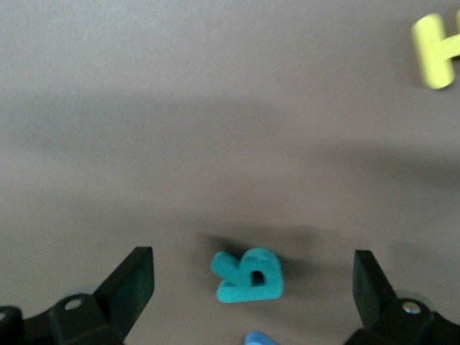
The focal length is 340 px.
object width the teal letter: 1.2 inches.
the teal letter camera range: 6.8 inches.
